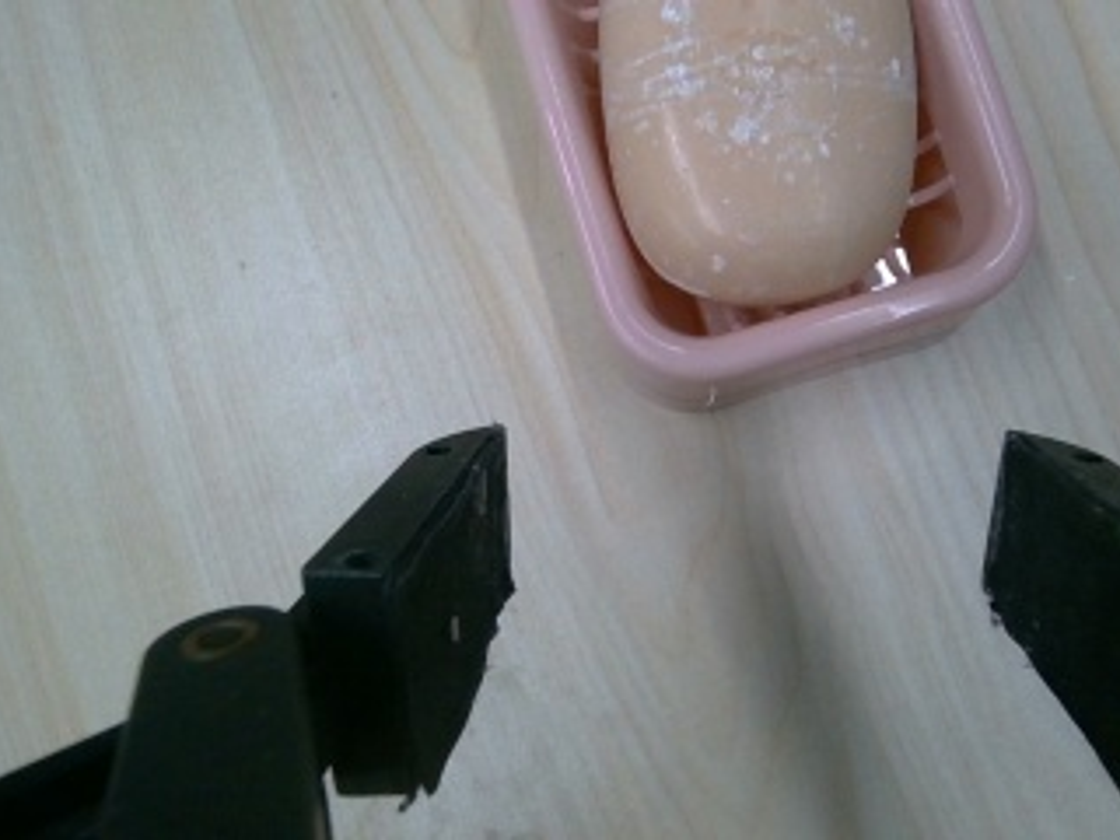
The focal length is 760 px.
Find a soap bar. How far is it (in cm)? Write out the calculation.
Pixel: (761, 89)
Endpoints: (610, 152), (911, 152)
Size in pixels = 911 - 610 = 301 px
True size ≈ 5.4 cm
Depth = focal length · true size / size in pixels = 760 · 5.4 / 301 = 13.6 cm
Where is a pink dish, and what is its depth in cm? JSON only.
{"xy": [708, 351], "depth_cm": 13.8}
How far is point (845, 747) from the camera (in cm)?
16.2
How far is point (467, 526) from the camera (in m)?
0.084
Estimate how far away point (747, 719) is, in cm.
16.3
